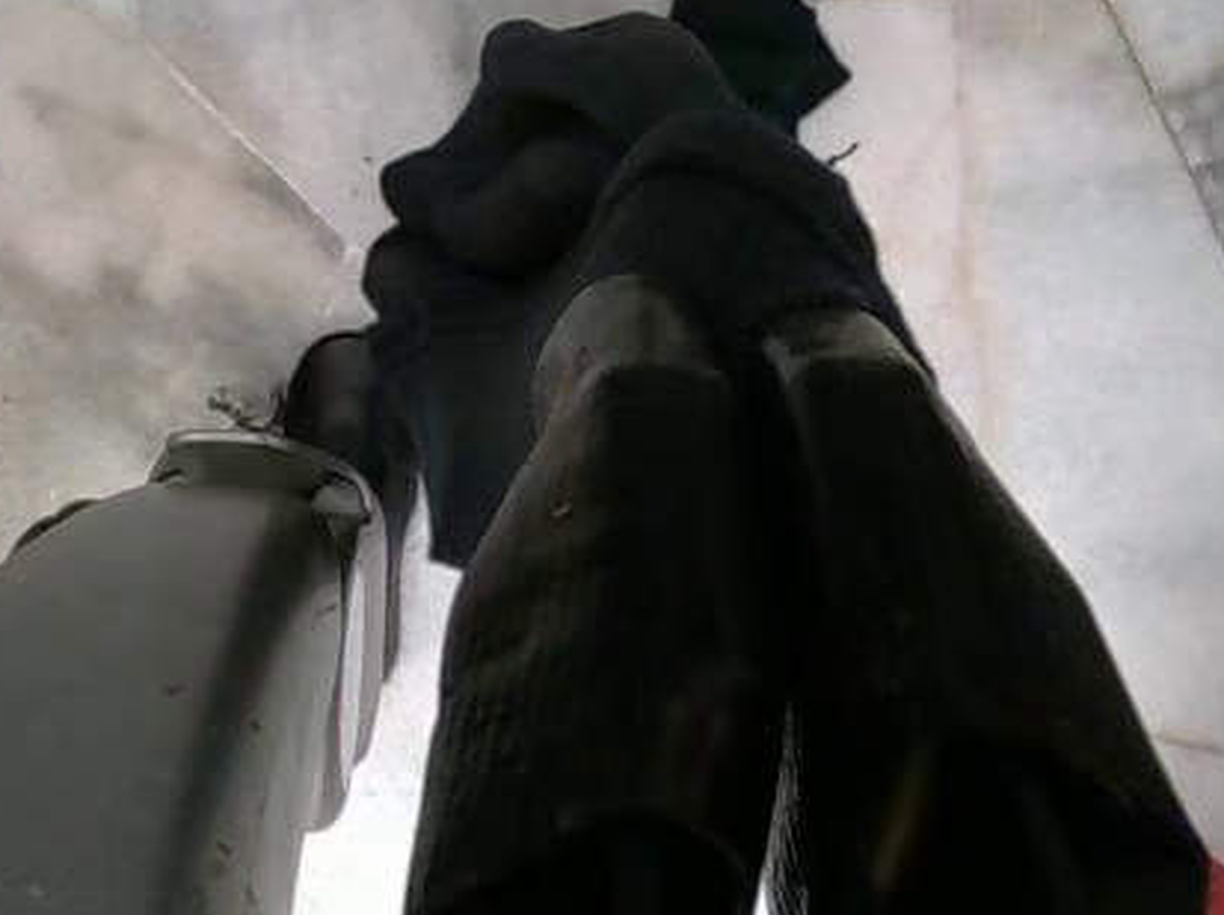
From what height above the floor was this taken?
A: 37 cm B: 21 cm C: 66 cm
C
